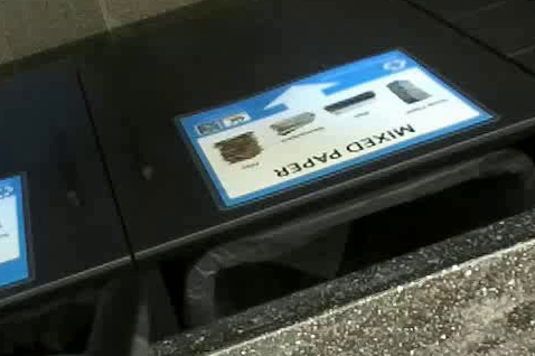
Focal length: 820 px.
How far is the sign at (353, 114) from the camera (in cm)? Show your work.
Actual size ~ 26.8 cm
Edges: (201, 163), (447, 85)
Apparent size = sqrt((447 - 201)**2 + (163 - 85)**2) = 258 px
Depth = focal length * actual size / apparent size = 820 * 26.8 / 258 = 85.2 cm
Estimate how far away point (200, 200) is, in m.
0.784
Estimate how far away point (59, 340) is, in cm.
80.0
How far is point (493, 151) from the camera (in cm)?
75.8
